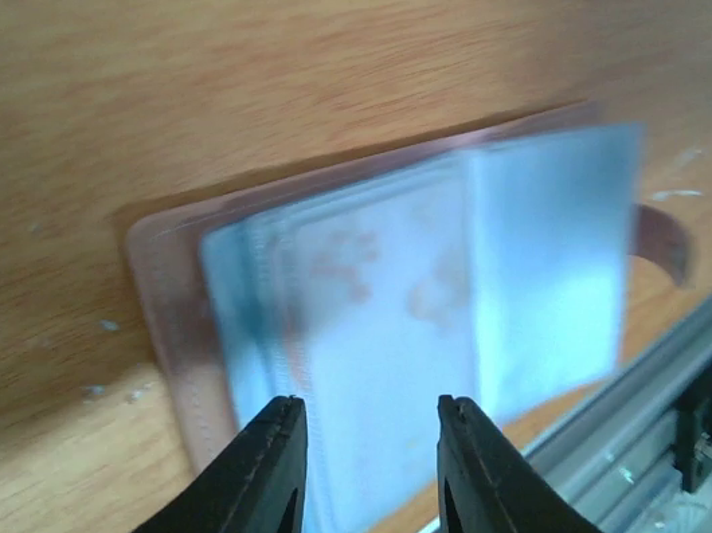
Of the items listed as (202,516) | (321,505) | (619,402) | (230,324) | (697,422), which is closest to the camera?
(202,516)

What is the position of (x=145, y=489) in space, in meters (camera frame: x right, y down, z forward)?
(-0.046, 0.049, 0.119)

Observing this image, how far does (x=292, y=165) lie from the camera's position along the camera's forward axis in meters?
0.12

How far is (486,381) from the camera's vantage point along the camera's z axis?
16.6cm

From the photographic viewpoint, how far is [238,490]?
62 millimetres

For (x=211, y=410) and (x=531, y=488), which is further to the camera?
(x=211, y=410)

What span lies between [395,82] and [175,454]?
0.10 m

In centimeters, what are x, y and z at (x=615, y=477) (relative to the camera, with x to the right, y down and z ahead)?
(12.8, 10.4, 25.9)

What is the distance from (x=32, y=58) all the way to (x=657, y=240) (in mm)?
180

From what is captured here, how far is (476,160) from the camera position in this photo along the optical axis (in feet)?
0.47

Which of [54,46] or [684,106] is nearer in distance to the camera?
[54,46]

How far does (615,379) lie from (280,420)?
212 millimetres

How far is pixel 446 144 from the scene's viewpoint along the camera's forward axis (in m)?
0.14

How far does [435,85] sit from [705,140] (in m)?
0.17

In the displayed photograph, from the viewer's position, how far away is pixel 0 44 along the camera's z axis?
8.4 centimetres

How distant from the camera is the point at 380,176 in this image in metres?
0.12

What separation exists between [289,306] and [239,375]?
18 mm

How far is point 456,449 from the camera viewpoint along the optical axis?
7.9cm

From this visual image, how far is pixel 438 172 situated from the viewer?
0.435 ft

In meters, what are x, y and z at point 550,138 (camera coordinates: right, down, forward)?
(0.057, -0.037, 0.150)

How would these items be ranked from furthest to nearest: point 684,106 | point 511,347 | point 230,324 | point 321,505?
point 684,106, point 511,347, point 321,505, point 230,324

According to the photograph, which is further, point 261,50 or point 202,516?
point 261,50

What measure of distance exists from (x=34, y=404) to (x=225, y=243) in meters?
0.05
